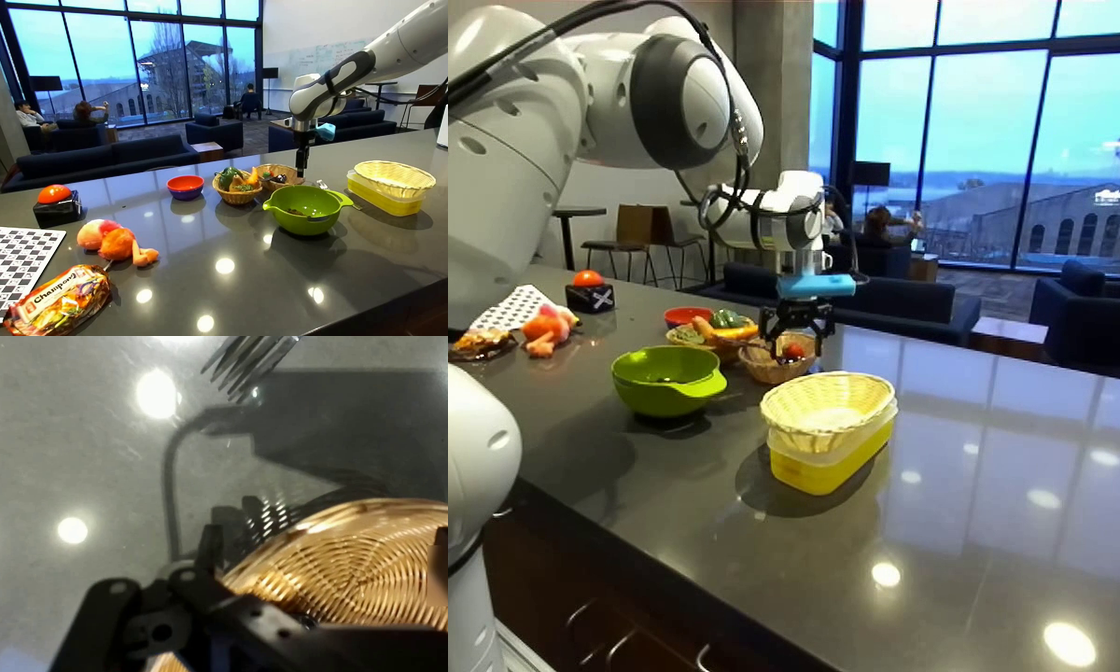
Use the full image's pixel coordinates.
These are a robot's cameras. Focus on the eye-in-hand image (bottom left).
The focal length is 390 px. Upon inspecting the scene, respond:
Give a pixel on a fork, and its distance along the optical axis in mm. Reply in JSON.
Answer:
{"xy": [268, 343], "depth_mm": 194}

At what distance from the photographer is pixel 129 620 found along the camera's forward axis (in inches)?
3.99

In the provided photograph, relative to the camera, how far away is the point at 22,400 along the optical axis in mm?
219

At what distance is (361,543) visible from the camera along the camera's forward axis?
0.221 meters

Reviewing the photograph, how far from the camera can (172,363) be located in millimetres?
204

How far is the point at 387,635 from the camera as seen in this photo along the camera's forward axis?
3.59 inches

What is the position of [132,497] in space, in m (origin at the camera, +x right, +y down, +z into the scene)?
(-0.053, -0.004, 0.232)

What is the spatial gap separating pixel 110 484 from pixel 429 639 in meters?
0.186

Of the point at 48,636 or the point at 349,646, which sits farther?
the point at 48,636

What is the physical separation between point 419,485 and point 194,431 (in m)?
0.131

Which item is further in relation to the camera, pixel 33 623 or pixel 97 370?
pixel 33 623

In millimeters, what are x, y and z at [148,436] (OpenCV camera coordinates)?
(-41, -37, 219)

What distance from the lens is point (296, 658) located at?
0.075 metres

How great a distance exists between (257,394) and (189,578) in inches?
4.88

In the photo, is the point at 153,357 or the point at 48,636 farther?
the point at 48,636

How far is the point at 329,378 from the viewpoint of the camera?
0.199m

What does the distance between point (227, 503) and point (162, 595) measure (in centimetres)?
11.8

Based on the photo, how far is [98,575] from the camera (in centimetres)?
25.2
